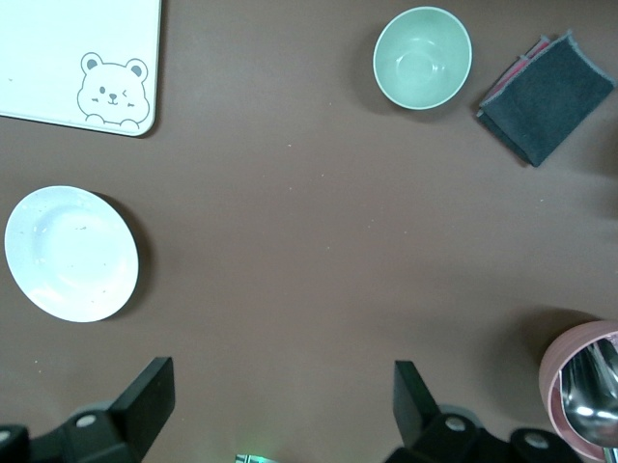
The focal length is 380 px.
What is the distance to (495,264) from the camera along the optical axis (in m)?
0.553

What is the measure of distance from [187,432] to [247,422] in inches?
4.59

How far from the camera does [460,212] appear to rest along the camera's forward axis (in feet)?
1.782

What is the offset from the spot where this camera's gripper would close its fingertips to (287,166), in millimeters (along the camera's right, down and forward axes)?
(-25, -159, 392)

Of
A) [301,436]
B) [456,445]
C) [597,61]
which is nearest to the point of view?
[456,445]

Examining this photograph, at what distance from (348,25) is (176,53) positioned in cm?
24.9

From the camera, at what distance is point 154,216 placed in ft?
1.949

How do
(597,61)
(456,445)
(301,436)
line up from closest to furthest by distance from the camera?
(456,445)
(597,61)
(301,436)

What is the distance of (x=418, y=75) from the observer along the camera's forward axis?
502 millimetres

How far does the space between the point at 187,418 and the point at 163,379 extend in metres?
0.619

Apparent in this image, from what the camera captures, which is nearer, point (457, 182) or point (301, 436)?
point (457, 182)

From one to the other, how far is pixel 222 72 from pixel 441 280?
44.7 centimetres

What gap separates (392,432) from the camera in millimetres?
631

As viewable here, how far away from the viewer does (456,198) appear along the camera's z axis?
540 millimetres

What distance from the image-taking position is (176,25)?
530mm

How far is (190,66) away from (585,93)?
0.540 meters

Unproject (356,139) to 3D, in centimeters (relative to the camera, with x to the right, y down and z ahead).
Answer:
(6.5, -13.5, 53.7)

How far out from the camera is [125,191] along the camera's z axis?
591 millimetres

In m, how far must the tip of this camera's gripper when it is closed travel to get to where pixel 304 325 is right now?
0.451

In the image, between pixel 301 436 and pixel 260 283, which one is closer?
pixel 260 283

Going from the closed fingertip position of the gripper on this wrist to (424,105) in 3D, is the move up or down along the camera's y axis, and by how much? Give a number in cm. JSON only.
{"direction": "up", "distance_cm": 22.9}

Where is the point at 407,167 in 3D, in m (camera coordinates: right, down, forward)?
(0.139, -0.095, 0.538)

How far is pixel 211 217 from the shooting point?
584 mm

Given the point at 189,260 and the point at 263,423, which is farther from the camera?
the point at 263,423

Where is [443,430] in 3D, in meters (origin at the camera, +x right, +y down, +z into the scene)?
(0.036, 0.055, 0.102)

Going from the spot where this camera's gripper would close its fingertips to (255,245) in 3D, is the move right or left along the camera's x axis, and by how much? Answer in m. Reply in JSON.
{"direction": "left", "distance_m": 0.077}

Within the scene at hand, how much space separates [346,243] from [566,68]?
1.219 ft
